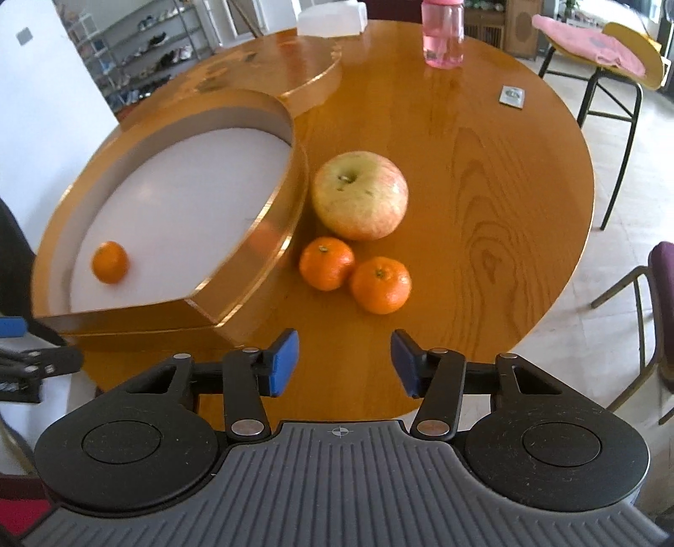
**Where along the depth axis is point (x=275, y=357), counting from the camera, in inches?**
4.0

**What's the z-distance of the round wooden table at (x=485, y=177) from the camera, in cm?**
30.8

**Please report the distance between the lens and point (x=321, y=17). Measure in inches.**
22.3

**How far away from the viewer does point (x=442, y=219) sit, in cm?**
28.8

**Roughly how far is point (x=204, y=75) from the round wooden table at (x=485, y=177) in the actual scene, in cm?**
57.4

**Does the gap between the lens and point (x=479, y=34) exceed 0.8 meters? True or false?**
True.

